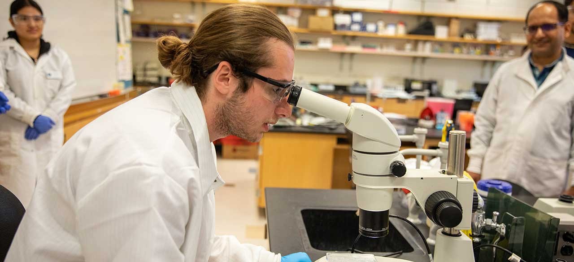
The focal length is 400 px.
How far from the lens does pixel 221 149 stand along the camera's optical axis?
18.6 feet

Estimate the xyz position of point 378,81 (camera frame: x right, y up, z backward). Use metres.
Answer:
(1.39, 0.75, -6.17)

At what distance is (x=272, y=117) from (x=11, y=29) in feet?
8.38

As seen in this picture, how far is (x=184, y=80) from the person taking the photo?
39.4 inches

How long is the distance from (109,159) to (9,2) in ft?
8.44

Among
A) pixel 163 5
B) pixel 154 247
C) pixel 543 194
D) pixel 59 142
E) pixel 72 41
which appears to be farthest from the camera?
pixel 163 5

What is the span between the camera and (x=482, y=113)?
2.41m

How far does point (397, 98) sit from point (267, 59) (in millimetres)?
4926

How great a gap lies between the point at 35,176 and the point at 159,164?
246 centimetres

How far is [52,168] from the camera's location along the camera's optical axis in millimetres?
831

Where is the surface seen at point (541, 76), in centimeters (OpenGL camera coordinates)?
(141, 30, -224)

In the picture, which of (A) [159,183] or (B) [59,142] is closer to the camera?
(A) [159,183]

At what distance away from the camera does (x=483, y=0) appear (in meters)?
6.29

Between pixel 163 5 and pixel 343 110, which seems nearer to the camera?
pixel 343 110

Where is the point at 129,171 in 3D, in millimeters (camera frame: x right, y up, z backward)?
(-276, -71, -711)

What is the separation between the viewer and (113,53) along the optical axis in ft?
14.8

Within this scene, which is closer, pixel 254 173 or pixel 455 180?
pixel 455 180

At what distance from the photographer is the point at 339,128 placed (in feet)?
11.2

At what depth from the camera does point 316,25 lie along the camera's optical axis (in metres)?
5.88

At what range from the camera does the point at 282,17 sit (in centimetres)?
582

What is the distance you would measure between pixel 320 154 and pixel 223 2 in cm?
343

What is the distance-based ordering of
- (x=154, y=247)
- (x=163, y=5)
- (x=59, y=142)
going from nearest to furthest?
(x=154, y=247) → (x=59, y=142) → (x=163, y=5)

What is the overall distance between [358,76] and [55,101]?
4679 millimetres
